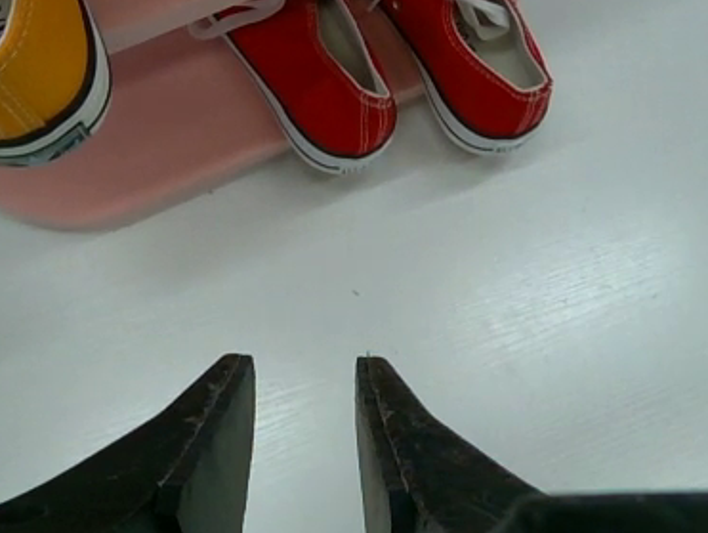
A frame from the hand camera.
Of the red sneakers @ x=470, y=25 and pixel x=655, y=127, the lower depth value goes to the red sneakers @ x=470, y=25.
The distance between the lens and pixel x=420, y=285 is 473mm.
Pixel x=216, y=262 lies at a distance from the red sneakers @ x=470, y=25 of about 208mm.
Depth-wise, pixel x=216, y=262 exceeds pixel x=186, y=10 by 166mm.
Between pixel x=624, y=27 and pixel x=117, y=346, the one that comes first in depth is pixel x=117, y=346.
The distance between the lens and pixel x=291, y=182 is 487mm.
